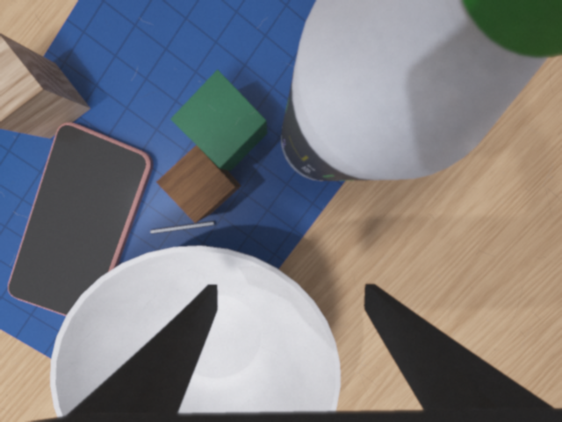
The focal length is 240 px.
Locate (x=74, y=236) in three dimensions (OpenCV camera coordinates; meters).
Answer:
(-0.155, 0.019, 0.183)

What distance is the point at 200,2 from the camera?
0.574ft

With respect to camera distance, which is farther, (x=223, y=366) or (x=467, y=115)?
(x=223, y=366)

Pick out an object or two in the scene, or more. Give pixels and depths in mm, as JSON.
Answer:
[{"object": "bowl", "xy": [241, 347], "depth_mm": 204}, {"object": "phone", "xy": [78, 217], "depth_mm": 181}, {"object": "block", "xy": [198, 185], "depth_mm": 155}, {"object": "bottle", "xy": [408, 82], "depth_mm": 50}, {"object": "cube", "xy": [34, 92], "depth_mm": 143}]

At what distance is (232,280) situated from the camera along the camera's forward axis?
0.193 m

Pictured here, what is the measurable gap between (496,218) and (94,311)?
0.313m

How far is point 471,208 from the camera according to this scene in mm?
203

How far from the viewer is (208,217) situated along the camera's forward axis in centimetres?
19.4

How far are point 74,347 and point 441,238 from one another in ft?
0.920

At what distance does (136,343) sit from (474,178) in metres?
0.302

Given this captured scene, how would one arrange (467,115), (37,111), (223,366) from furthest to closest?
(223,366) > (37,111) > (467,115)

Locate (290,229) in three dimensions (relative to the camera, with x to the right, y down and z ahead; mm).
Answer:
(7, 15, 198)

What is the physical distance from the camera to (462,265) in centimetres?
20.9

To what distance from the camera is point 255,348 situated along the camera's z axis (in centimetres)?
20.4

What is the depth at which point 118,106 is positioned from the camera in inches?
7.13

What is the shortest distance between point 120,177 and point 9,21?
0.434 feet

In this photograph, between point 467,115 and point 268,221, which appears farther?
point 268,221

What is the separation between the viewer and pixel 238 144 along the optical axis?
0.487 ft
